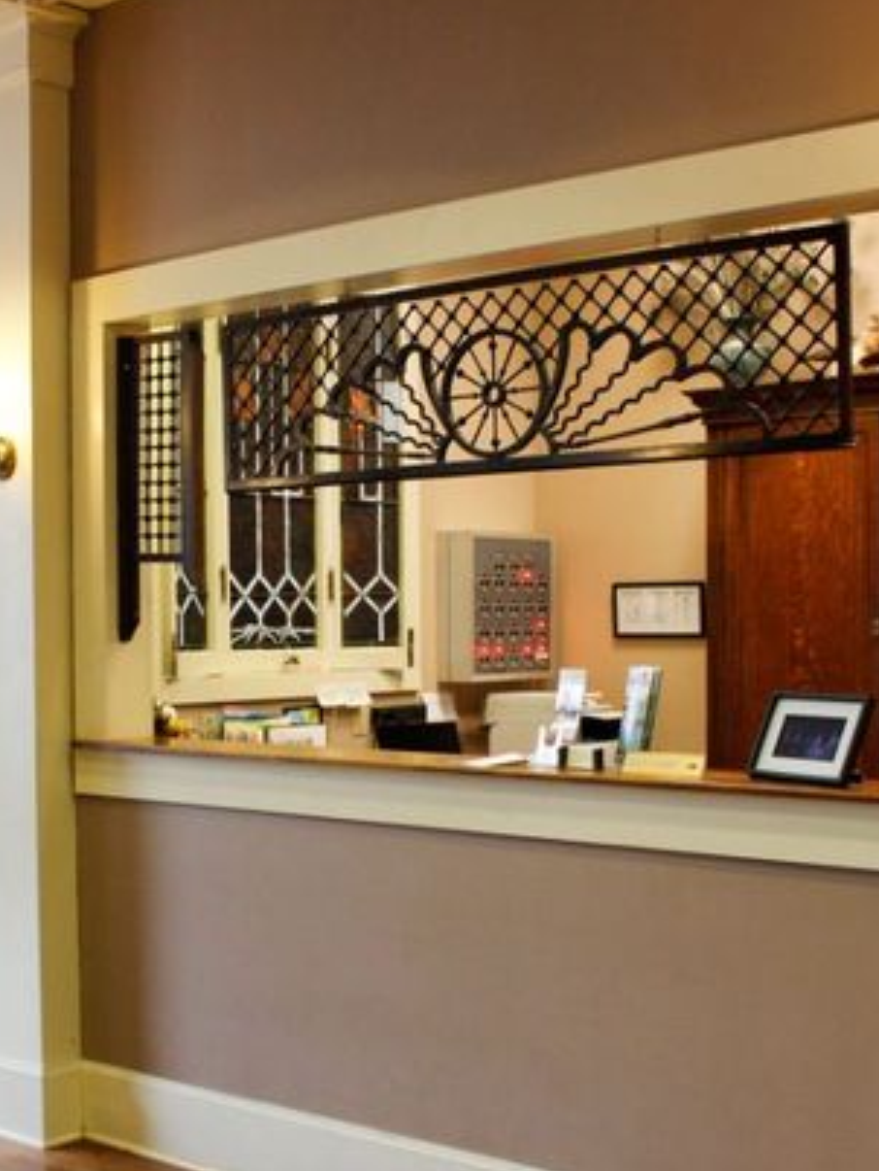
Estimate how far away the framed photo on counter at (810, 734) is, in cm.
351.4
